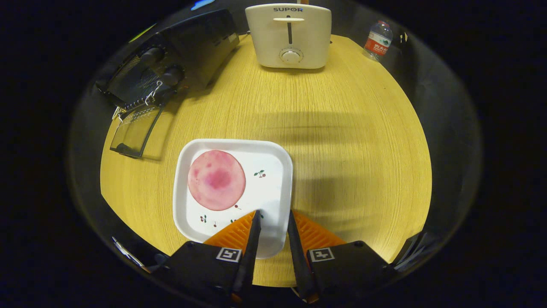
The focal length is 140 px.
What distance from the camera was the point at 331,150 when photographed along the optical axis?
0.501 ft

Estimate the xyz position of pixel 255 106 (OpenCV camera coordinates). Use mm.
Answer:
(-32, -82, 183)

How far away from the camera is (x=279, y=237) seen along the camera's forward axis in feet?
0.412

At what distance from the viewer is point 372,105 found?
17.2 centimetres

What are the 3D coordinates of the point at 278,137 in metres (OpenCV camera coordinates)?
(0.001, -0.027, 0.163)

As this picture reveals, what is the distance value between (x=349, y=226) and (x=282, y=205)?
8.8 cm

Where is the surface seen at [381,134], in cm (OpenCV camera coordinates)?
(15.1, -3.6, 15.4)

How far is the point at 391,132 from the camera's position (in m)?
0.154

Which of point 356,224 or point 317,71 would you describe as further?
point 317,71

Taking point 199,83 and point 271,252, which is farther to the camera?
point 199,83

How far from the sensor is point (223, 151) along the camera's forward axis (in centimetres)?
16.0

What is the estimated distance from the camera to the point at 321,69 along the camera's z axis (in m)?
0.212

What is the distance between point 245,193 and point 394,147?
21.7cm

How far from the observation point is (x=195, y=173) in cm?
15.3

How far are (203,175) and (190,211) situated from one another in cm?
6.2

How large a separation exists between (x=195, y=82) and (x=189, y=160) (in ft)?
0.518

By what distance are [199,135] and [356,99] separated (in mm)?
252

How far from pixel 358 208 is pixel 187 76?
0.333 metres

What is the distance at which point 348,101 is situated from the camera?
0.578 feet

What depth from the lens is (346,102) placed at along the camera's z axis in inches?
6.93
